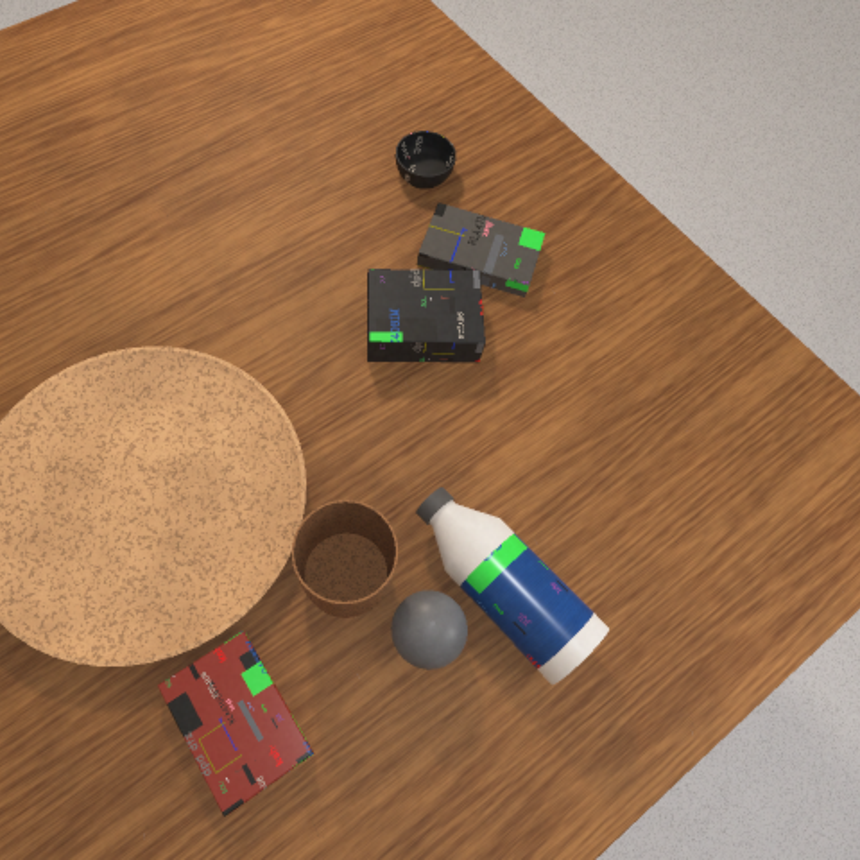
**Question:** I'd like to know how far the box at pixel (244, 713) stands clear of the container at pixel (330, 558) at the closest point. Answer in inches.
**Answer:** 2.1

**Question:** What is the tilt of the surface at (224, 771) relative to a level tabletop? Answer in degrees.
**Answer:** 0

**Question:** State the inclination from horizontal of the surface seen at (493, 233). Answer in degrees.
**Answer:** 0

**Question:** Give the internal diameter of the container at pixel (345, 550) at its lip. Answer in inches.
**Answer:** 2.8

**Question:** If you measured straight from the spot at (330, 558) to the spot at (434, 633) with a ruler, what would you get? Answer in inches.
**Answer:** 4.4

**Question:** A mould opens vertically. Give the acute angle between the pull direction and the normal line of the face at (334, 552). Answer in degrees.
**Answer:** 0

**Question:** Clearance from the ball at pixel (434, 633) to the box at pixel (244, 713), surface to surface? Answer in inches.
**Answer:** 3.4

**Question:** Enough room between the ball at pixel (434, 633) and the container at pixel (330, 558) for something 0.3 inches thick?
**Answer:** Yep

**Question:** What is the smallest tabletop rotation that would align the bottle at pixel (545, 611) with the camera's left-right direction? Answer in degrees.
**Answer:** 46

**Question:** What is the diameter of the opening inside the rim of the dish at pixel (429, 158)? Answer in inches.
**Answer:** 2.3

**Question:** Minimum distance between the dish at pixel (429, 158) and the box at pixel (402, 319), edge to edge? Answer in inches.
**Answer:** 4.8

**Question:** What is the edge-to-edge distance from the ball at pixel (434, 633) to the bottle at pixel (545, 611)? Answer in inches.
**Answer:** 0.5

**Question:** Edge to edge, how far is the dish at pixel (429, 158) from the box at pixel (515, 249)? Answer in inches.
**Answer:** 1.1

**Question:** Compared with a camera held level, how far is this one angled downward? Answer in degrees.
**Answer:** 65

